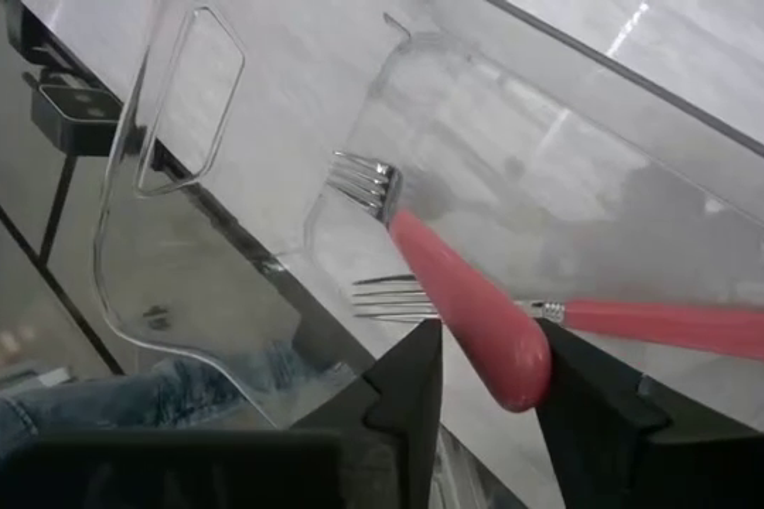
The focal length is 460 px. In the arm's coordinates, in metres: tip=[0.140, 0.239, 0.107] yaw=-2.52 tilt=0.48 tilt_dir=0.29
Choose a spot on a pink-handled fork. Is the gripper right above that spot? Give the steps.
Pink-handled fork: at (459, 289)
Going straight down, the gripper lands at: (483, 334)
Gap right in the picture ≈ -0.008 m
Gap up in the picture ≈ 0.009 m
Picture right, in the arm's axes = (cos(yaw), sin(yaw)) = (cos(-2.52), sin(-2.52)) = (-0.813, -0.582)
Picture up, in the arm's axes = (-sin(yaw), cos(yaw)) = (0.582, -0.813)
Move = gap right · picture right + gap up · picture up = -0.008 · (-0.813, -0.582) + 0.009 · (0.582, -0.813) = (0.012, -0.003) m
Target = tip + move = (0.140, 0.239) + (0.012, -0.003) = (0.152, 0.236) m
Distance to move = √(0.012² + (-0.003)²) = 0.012 m
Lined up (within 0.02 m)? 0.012 < 0.02, so yes
